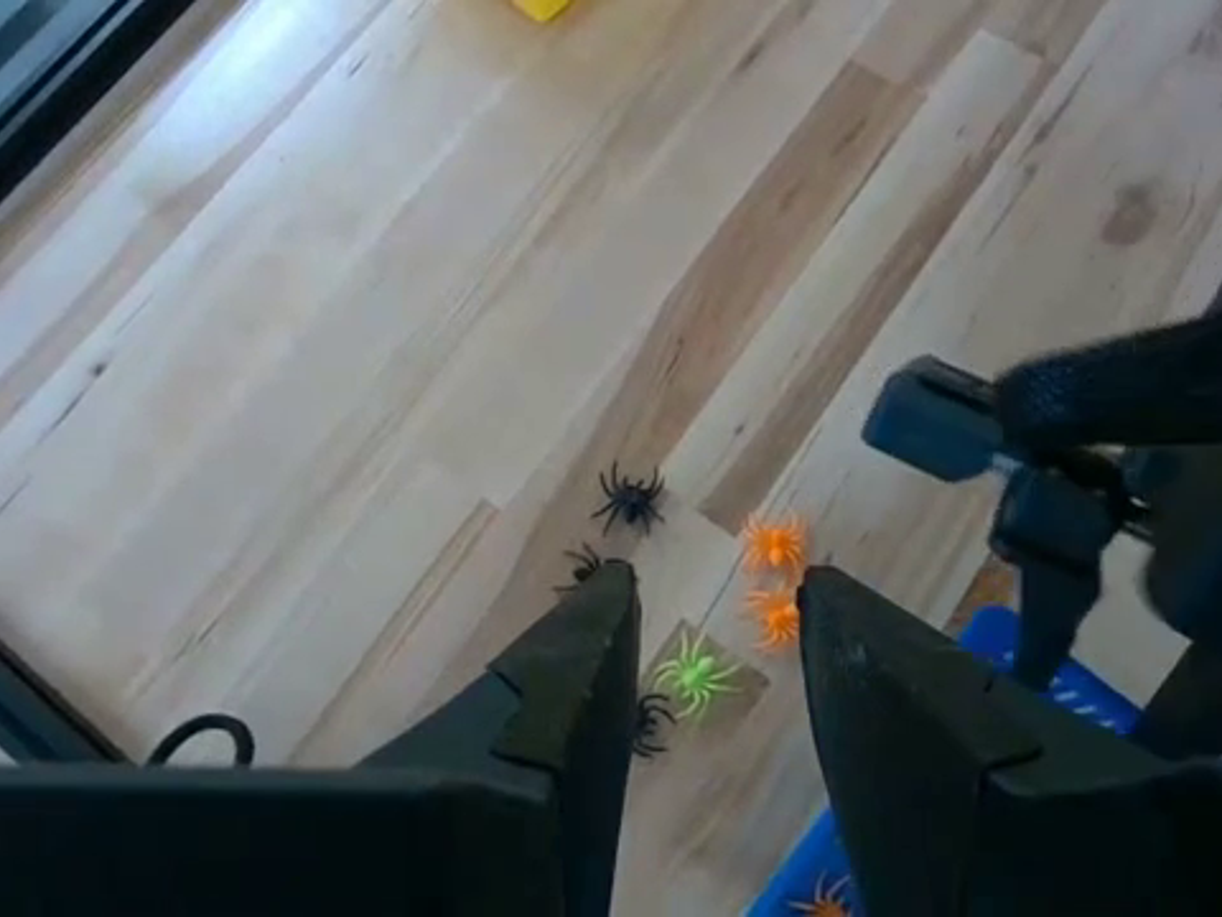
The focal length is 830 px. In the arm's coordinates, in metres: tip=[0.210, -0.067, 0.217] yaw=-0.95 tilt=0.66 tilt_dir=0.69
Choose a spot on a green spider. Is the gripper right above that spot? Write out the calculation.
Green spider: pixel (698, 673)
Where the gripper would land: (712, 687)
Error right in the image ≈ -0.006 m
Error up in the image ≈ 0.005 m
Image right, in the arm's axes = (cos(yaw), sin(yaw)) = (cos(-0.95), sin(-0.95)) = (0.582, -0.813)
Image up, in the arm's axes = (-sin(yaw), cos(yaw)) = (0.813, 0.582)
Move = error right × image right + error up × image up = -0.006 × (0.582, -0.813) + 0.005 × (0.813, 0.582) = (0.001, 0.008) m
New position = tip + move = (0.210, -0.067) + (0.001, 0.008) = (0.211, -0.059) m
Distance to move = √(0.001² + 0.008²) = 0.008 m
Lined up (within 0.02 m)? 0.008 < 0.02, so yes
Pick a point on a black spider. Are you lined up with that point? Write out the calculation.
Black spider: pixel (632, 497)
Where the gripper would land: (712, 687)
Error right in the image ≈ -0.032 m
Error up in the image ≈ 0.078 m
Image right, in the arm's axes = (cos(yaw), sin(yaw)) = (cos(-0.95), sin(-0.95)) = (0.582, -0.813)
Image up, in the arm's axes = (-sin(yaw), cos(yaw)) = (0.813, 0.582)
Move = error right × image right + error up × image up = -0.032 × (0.582, -0.813) + 0.078 × (0.813, 0.582) = (0.045, 0.071) m
New position = tip + move = (0.210, -0.067) + (0.045, 0.071) = (0.255, 0.004) m
Distance to move = √(0.045² + 0.071²) = 0.084 m
Lined up (within 0.02 m)? 0.084 ≥ 0.02, so no
